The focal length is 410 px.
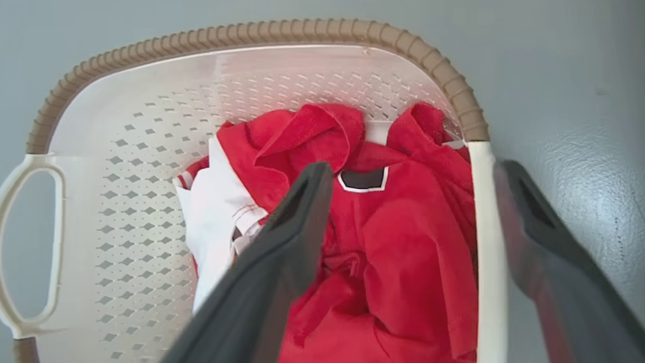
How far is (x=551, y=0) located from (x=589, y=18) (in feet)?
0.10

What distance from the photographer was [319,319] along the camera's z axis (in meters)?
0.24

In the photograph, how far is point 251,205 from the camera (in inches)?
11.22

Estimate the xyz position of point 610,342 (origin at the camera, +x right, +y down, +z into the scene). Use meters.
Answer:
(0.045, 0.026, 0.060)

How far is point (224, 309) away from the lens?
7.3 centimetres

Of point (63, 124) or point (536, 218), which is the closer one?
point (536, 218)

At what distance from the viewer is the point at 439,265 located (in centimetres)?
20.1

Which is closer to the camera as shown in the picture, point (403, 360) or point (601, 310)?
point (601, 310)

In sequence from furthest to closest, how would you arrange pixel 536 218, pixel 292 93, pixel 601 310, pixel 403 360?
pixel 292 93, pixel 403 360, pixel 536 218, pixel 601 310

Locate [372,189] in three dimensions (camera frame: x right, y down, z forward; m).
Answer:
(0.030, 0.005, 0.247)

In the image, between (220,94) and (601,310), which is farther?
(220,94)

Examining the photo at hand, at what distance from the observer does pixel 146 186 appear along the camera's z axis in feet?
1.03

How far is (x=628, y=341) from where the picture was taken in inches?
2.29

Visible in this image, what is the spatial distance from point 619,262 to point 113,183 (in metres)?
0.34

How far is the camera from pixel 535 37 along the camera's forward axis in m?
0.26

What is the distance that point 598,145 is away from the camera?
243mm

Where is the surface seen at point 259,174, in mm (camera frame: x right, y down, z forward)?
(-39, -5, 275)

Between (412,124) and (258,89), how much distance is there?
3.90 inches

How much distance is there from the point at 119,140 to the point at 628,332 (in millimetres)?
297

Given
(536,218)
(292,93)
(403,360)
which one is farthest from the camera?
(292,93)

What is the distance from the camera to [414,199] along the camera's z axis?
220 mm

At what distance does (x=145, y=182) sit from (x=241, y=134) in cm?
8.0

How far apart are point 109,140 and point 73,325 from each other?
4.57 inches
